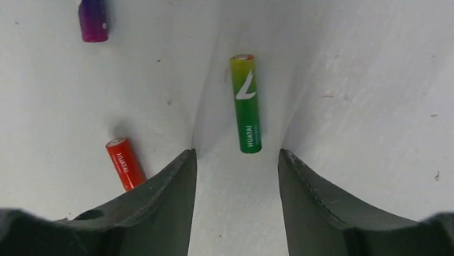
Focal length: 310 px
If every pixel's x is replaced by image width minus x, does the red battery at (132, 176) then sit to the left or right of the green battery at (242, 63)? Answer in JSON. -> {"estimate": "right"}
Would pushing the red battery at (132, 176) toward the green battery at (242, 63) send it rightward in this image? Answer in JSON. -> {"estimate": "yes"}
